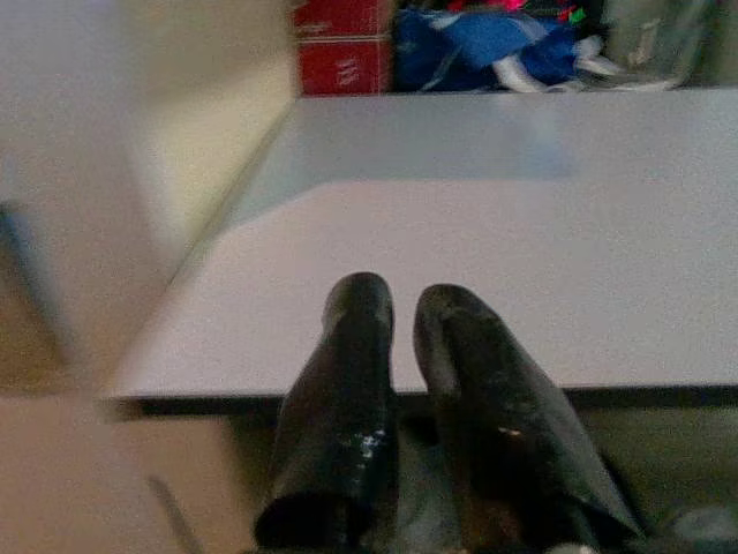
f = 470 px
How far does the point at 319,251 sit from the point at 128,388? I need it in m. 0.140 m.
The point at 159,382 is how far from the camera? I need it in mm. 208 mm.
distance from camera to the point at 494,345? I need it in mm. 70 mm.
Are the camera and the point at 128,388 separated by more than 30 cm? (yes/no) No.
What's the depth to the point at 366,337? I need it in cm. 7.2 cm.
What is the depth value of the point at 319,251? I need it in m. 0.305 m.
